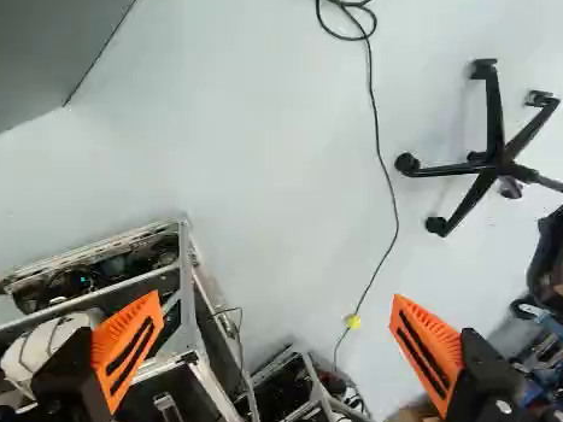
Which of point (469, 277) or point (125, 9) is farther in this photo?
point (469, 277)

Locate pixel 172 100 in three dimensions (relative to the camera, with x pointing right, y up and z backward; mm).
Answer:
(-283, 285, -775)

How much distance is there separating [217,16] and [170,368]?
77.7 cm

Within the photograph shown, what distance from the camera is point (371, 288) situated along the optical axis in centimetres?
136.2

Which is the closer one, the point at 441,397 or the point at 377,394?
the point at 441,397

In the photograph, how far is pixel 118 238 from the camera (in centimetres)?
82.8

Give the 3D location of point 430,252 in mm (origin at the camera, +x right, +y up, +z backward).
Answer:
(713, -202, -1379)

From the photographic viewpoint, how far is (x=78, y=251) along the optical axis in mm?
803

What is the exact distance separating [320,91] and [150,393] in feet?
2.831

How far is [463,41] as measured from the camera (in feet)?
3.169

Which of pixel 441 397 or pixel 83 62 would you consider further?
pixel 83 62

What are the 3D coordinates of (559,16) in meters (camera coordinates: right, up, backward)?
(0.956, 0.667, -1.035)

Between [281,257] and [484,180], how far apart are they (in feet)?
2.584

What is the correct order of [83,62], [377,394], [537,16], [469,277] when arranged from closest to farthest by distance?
1. [83,62]
2. [537,16]
3. [469,277]
4. [377,394]

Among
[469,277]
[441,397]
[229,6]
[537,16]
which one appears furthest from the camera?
[469,277]

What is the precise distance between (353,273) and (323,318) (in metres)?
0.275

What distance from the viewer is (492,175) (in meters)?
1.048

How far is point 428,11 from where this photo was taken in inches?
35.07

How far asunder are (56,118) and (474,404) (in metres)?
0.906

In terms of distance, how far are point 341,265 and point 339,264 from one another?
0.016m

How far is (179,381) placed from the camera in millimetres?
488

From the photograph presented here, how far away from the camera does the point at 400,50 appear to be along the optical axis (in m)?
0.916

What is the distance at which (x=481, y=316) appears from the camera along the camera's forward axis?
180.5 cm
